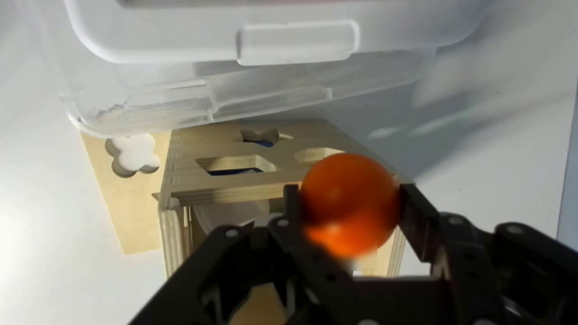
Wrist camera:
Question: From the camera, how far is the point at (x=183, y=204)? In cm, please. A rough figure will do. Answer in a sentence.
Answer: The camera is 16 cm from the point at (x=183, y=204).

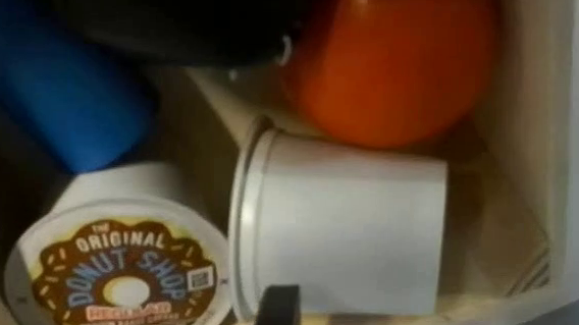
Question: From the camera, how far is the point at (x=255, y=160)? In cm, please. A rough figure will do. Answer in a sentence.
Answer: The camera is 17 cm from the point at (x=255, y=160).

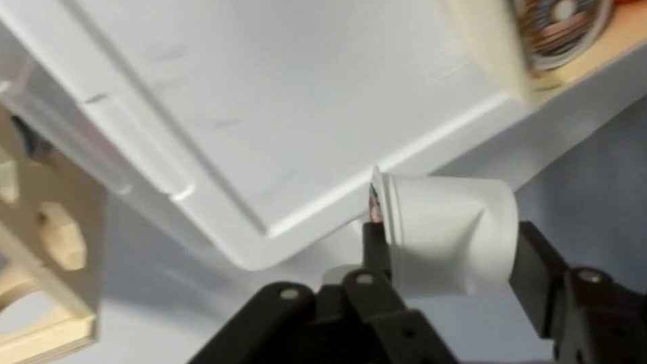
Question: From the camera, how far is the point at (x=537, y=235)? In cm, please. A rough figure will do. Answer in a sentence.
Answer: The camera is 15 cm from the point at (x=537, y=235).

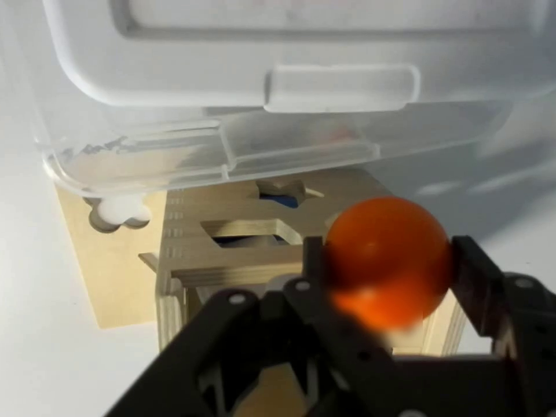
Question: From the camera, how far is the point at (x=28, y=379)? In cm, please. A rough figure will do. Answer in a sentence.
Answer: The camera is 31 cm from the point at (x=28, y=379).

